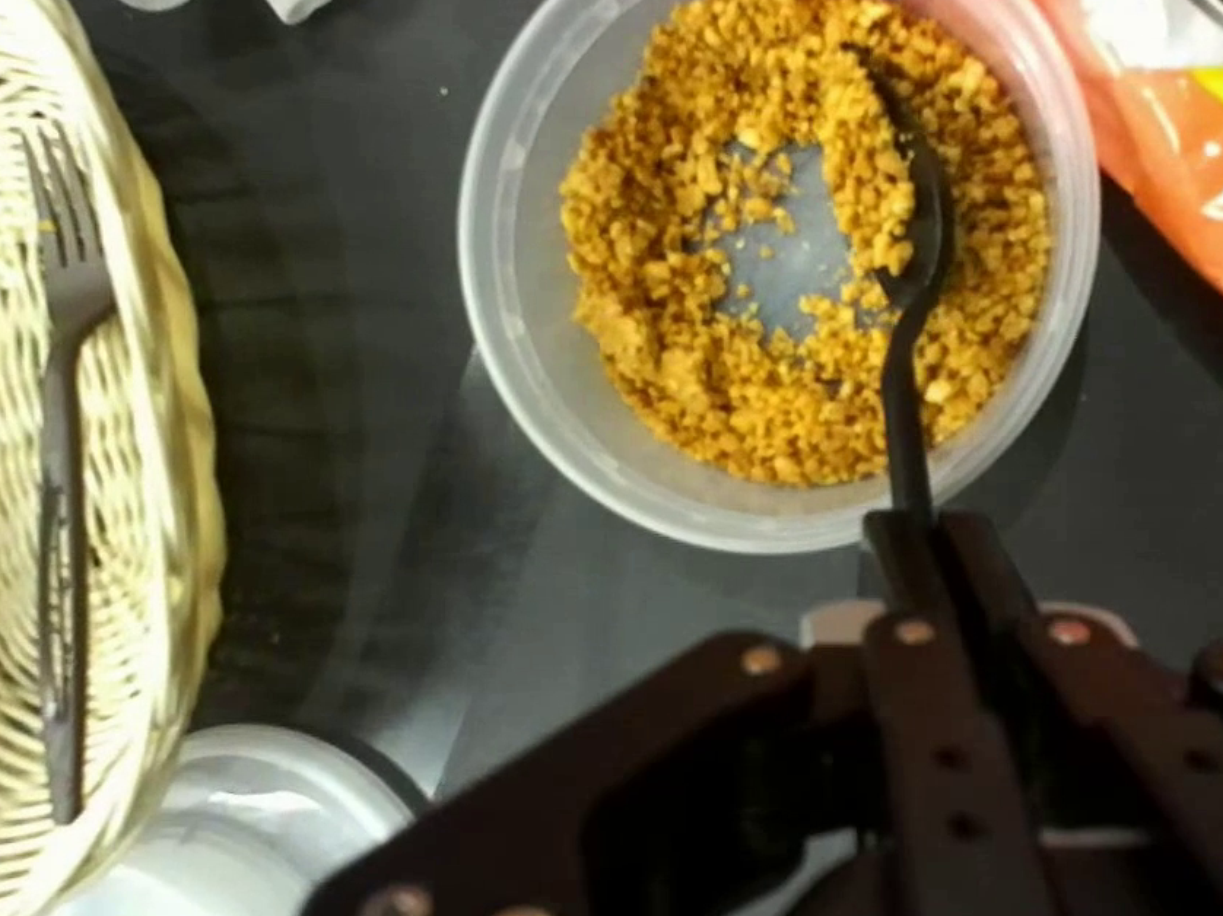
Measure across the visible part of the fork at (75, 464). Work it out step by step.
Real size ≈ 14.9 cm
Endpoints: (64, 135), (84, 726)
Apparent size = sqrt((84 - 64)^2 + (726 - 135)^2) = 591 px
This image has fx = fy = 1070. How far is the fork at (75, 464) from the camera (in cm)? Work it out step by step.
Depth = focal length * real size / apparent size = 1070 * 14.9 / 591 = 27.0 cm
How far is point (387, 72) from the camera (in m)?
0.260
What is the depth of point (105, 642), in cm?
26.9
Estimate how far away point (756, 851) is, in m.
0.121
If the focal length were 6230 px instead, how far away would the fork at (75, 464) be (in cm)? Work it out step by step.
Depth = focal length * real size / apparent size = 6230 * 14.9 / 591 = 157.1 cm
